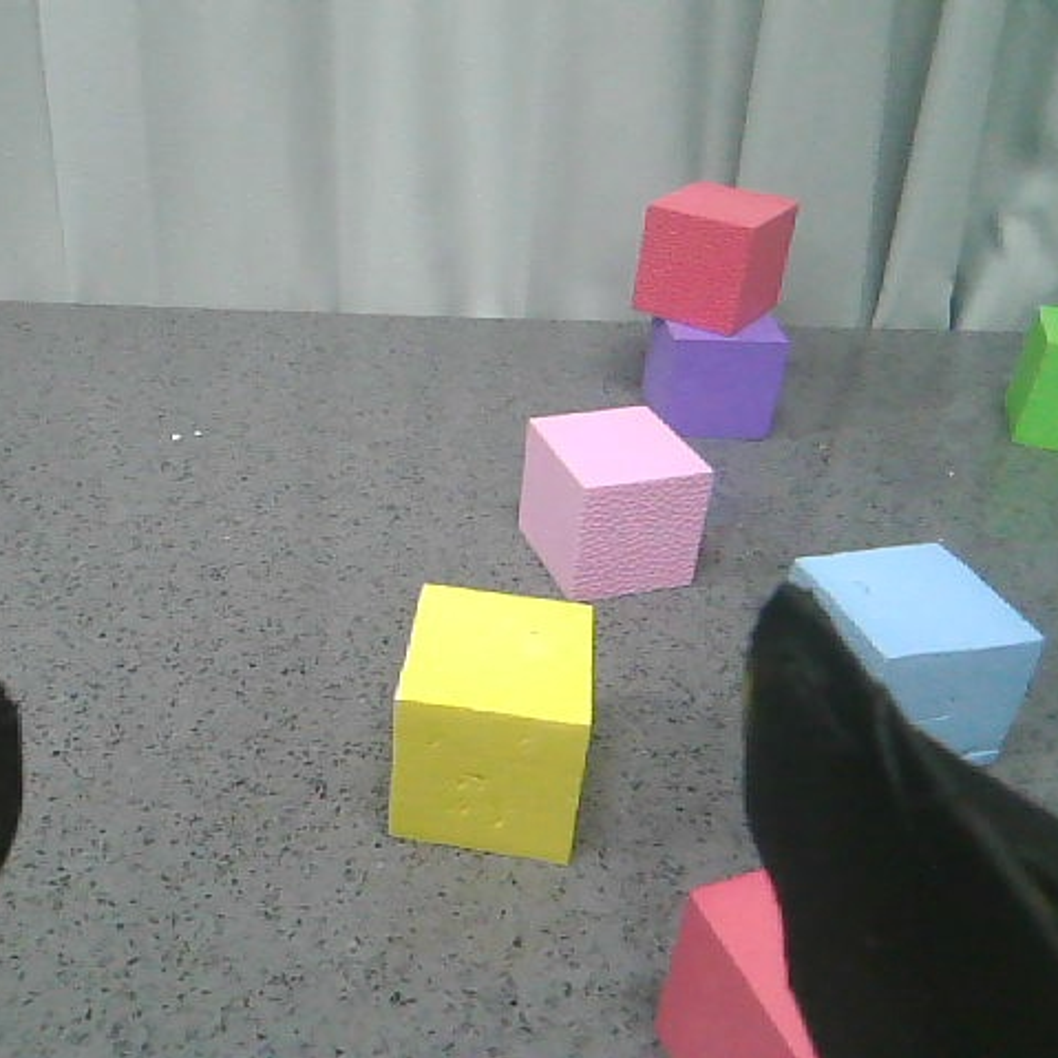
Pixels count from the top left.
Would you mind estimating how wide the yellow block at (491,727) is?
Maybe 58 millimeters.
please estimate depth for the yellow block at (491,727)
328 millimeters or so.
Along whichever side is longest, how long is the yellow block at (491,727)?
Estimated 83 millimeters.
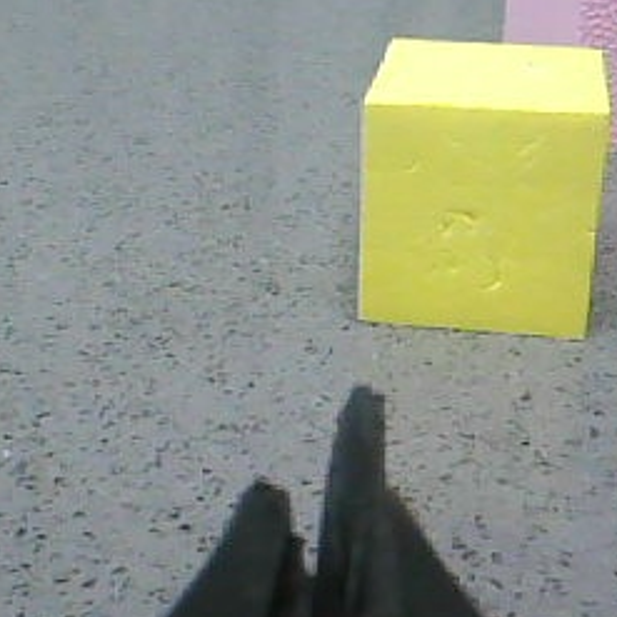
please estimate depth for the yellow block at (485,133)
298 millimeters or so.
